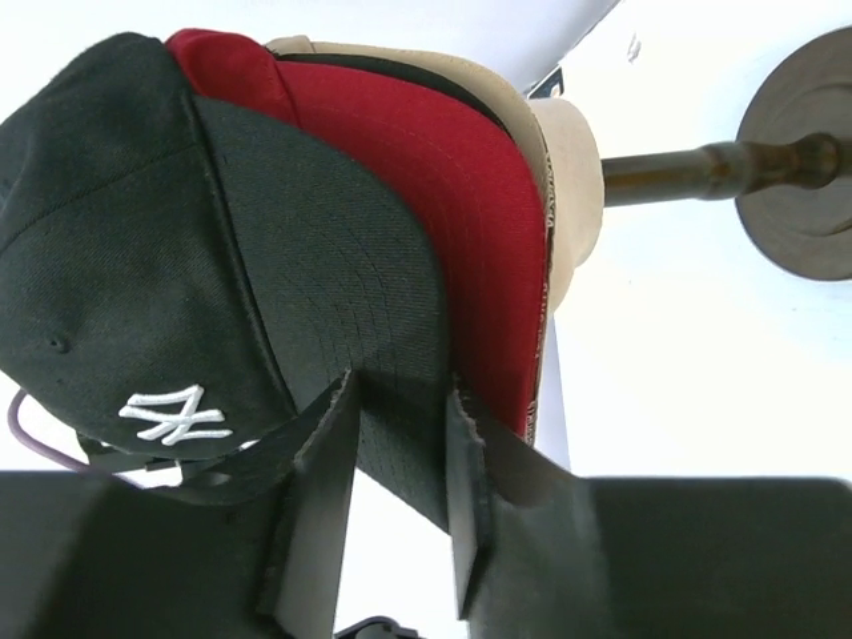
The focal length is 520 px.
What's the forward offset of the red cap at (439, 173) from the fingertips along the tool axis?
42 millimetres.
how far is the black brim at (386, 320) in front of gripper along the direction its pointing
7 millimetres.
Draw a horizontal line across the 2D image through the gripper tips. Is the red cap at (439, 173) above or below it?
Above.
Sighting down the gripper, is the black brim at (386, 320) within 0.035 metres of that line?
Yes.
